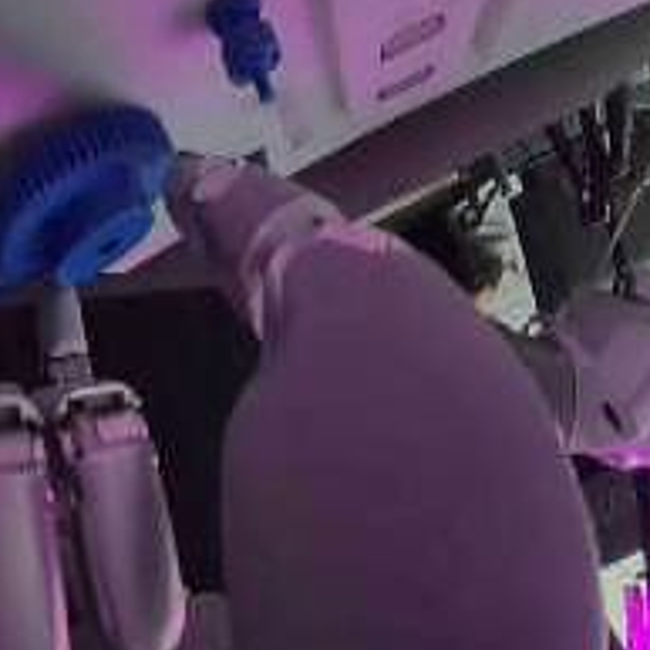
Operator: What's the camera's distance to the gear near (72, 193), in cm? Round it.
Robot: 11 cm or so.
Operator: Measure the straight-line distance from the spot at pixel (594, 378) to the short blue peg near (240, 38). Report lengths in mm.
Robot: About 261 mm apart.
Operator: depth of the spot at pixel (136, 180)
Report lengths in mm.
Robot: 117 mm, roughly.
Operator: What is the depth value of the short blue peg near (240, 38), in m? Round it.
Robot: Somewhere near 0.09 m.
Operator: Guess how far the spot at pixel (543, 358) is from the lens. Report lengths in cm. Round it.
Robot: Close to 28 cm.
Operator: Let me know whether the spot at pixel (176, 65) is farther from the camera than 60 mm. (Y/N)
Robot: Y
